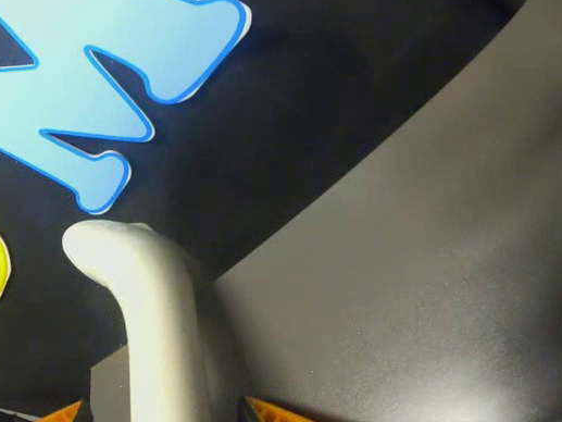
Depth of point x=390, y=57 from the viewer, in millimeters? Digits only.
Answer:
373
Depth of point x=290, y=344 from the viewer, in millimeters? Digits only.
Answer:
161
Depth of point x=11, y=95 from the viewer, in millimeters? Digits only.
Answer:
311
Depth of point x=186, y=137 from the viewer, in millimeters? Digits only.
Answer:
394
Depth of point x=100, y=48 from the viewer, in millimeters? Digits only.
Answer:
308
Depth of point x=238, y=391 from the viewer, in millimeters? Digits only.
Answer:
167
